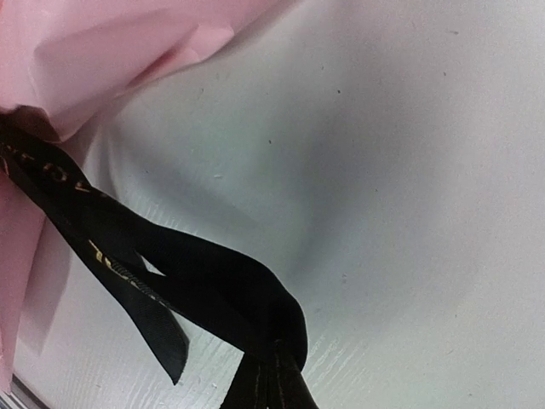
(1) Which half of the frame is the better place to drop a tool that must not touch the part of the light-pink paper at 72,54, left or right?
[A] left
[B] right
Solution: B
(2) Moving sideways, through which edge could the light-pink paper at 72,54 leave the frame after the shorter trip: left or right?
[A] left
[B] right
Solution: A
